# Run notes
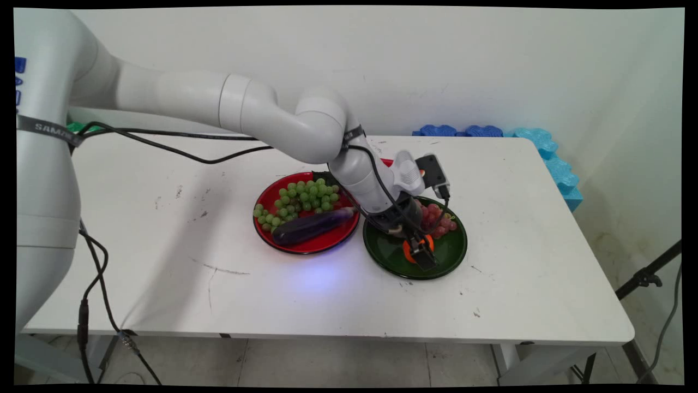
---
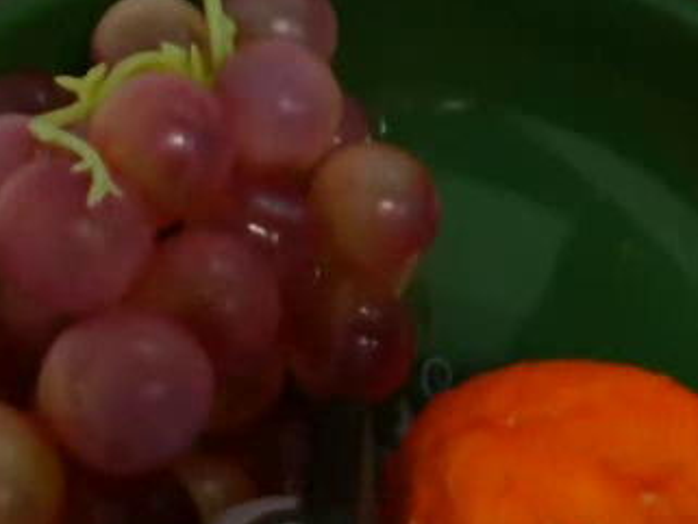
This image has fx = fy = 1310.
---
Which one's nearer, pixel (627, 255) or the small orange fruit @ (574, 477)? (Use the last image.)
The small orange fruit @ (574, 477)
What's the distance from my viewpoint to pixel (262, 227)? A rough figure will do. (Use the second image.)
19 cm
